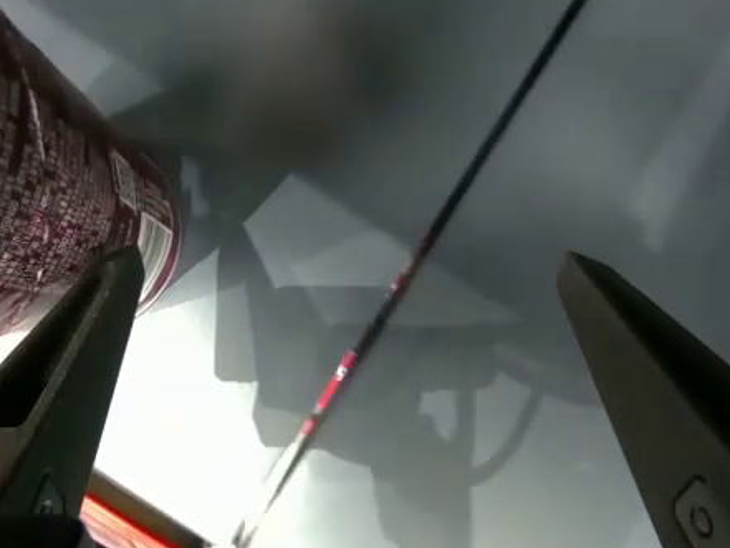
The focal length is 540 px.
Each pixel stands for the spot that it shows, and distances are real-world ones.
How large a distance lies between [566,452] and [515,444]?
0.76 inches

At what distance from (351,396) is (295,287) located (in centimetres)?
4.5

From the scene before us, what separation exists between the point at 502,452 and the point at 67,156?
0.171 meters

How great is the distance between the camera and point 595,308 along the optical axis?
11.0cm

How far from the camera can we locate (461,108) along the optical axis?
21.5 centimetres

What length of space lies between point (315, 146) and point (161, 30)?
2.89 inches

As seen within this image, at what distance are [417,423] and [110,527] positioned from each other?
0.116 m

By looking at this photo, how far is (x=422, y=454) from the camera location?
198mm

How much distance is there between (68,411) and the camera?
8.0cm

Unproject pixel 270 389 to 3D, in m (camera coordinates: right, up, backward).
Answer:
(-0.034, -0.042, -0.194)

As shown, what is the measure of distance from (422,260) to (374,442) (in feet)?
0.226

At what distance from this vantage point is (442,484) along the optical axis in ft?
0.649

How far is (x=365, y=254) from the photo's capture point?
20.4cm

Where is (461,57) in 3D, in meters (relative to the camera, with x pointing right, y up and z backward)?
(0.037, 0.085, -0.217)

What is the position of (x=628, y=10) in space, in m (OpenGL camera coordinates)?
(0.105, 0.106, -0.229)

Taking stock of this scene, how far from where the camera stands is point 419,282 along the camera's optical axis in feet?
0.675

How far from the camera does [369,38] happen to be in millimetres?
213

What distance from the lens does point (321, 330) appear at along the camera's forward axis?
19.9 centimetres
